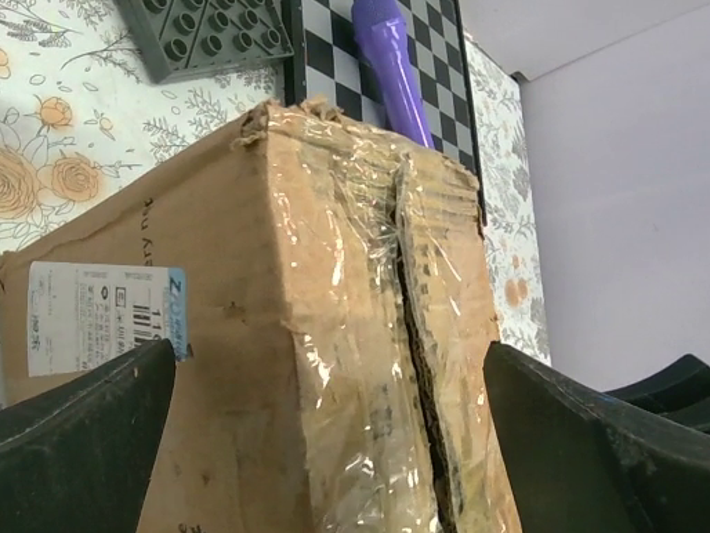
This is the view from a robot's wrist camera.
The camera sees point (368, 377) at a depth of 13.9 cm.
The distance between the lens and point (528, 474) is 11.7 cm.
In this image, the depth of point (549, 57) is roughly 88.6 cm.
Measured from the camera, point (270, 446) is 12.5 cm away.
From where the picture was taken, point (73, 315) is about 19.6 cm away.
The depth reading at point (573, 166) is 87.0 cm.
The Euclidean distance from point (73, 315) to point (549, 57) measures 87.8 cm.
